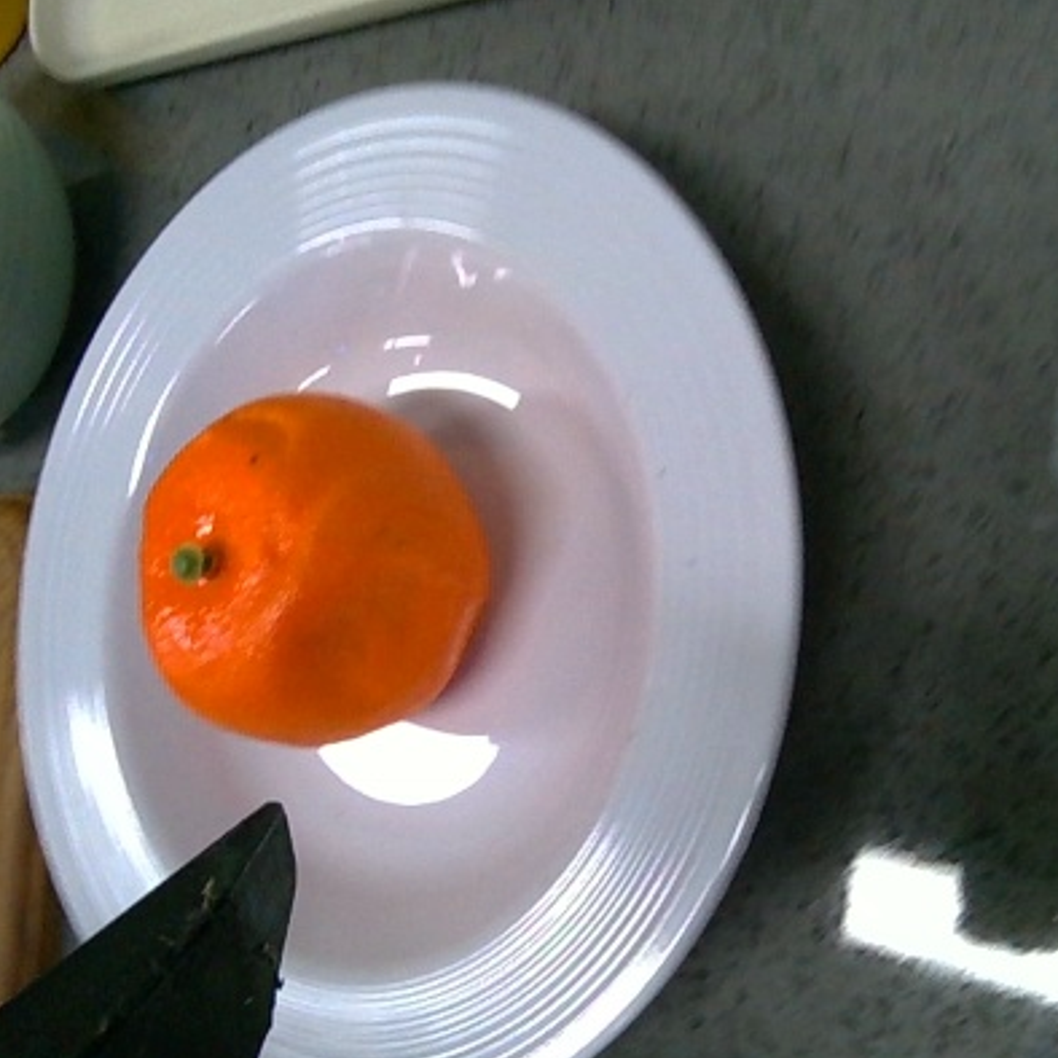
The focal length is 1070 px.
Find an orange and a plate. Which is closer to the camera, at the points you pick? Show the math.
Orange: at (312, 559), depth: about 19.9 cm
Plate: at (449, 256), depth: about 24.1 cm
Comparison: 19.9 < 24.1
Answer: orange
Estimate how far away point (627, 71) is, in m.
0.247
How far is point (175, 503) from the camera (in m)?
0.212
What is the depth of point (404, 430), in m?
0.228
